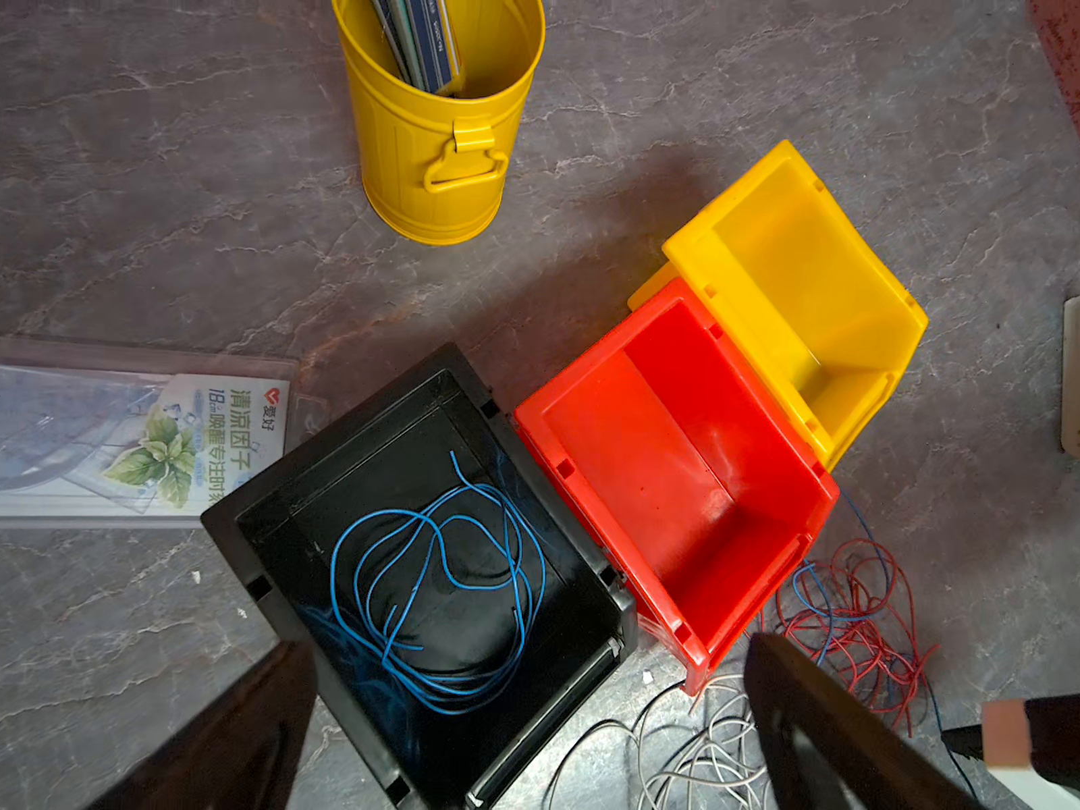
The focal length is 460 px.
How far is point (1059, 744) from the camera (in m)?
0.19
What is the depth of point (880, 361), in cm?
31.5
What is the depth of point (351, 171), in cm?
29.4
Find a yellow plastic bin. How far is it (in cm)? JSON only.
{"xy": [800, 281], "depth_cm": 32.3}
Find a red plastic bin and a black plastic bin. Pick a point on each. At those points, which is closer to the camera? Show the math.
Red plastic bin: at (658, 449), depth ≈ 30.7 cm
Black plastic bin: at (578, 560), depth ≈ 21.3 cm
Compare the depths: 21.3 < 30.7
Closer: black plastic bin
